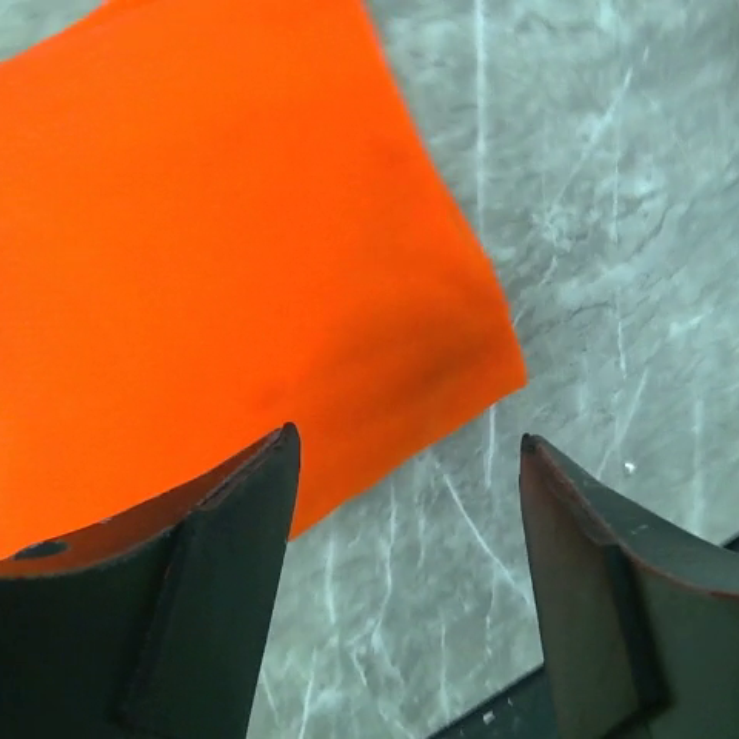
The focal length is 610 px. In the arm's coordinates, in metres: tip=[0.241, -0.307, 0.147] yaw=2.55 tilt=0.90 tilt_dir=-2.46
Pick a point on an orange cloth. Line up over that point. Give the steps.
Orange cloth: pixel (210, 245)
Spot straight below the gripper: (321, 403)
Error right in the picture ~ -0.046 m
Error up in the picture ~ 0.067 m
Picture right, in the arm's axes = (cos(yaw), sin(yaw)) = (cos(2.55), sin(2.55)) = (-0.830, 0.558)
Picture up, in the arm's axes = (-sin(yaw), cos(yaw)) = (-0.558, -0.830)
Move = error right * picture right + error up * picture up = -0.046 * (-0.830, 0.558) + 0.067 * (-0.558, -0.830) = (0.001, -0.081) m
Goal = tip + move = (0.241, -0.307) + (0.001, -0.081) = (0.242, -0.388) m
Distance to move = sqrt(0.001**2 + (-0.081)**2) = 0.081 m
Lined up to begin with (within 0.02 m)? 0.081 >= 0.02, so no
